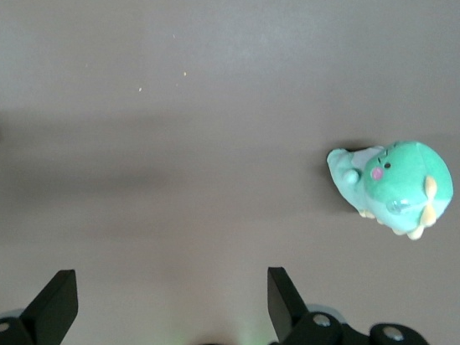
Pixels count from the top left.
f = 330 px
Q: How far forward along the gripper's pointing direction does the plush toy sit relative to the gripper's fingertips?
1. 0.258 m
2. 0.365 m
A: 1.
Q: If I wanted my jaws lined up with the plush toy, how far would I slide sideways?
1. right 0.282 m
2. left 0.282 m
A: 1.
